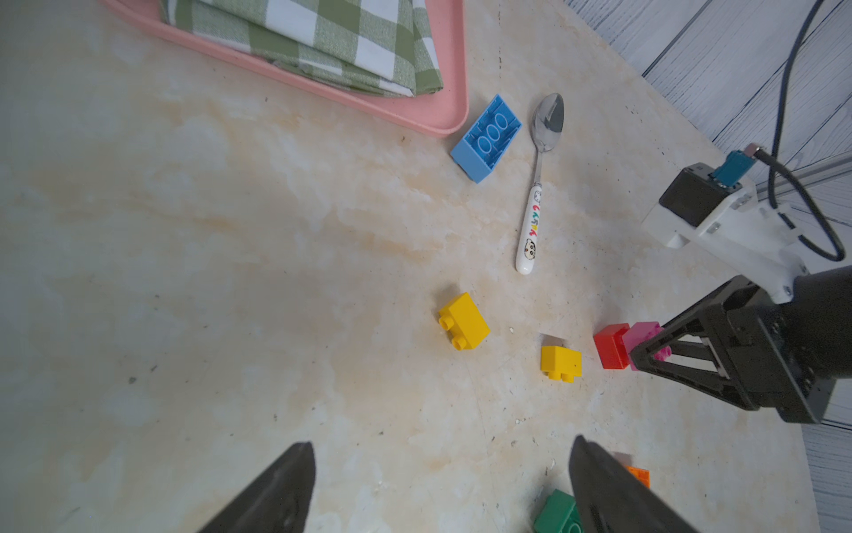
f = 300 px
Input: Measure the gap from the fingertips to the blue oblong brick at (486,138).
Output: My estimate: 21.0 centimetres.
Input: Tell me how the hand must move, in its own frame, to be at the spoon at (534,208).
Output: The fingertips will meet the spoon at (534,208) after a gripper-frame move of 8.8 centimetres right, 2.3 centimetres up and 20.2 centimetres forward.
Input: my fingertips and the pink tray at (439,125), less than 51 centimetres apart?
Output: yes
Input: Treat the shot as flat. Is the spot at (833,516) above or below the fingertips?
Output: The spot at (833,516) appears below the fingertips in the shot.
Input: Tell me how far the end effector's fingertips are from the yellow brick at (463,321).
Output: Something like 11.1 centimetres.
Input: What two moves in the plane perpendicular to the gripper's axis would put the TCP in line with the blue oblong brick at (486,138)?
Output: Go 3.9 centimetres right and 7.7 centimetres up.
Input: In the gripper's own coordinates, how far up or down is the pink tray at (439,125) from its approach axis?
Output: The gripper's vertical error to the pink tray at (439,125), expressed in its own frame, is 8.5 centimetres up.
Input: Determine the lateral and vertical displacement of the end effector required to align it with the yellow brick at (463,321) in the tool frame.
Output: The gripper should go 1.8 centimetres right and 2.5 centimetres down.
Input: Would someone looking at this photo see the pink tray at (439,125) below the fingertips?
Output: No.
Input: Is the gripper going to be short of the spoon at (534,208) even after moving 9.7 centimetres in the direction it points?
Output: yes
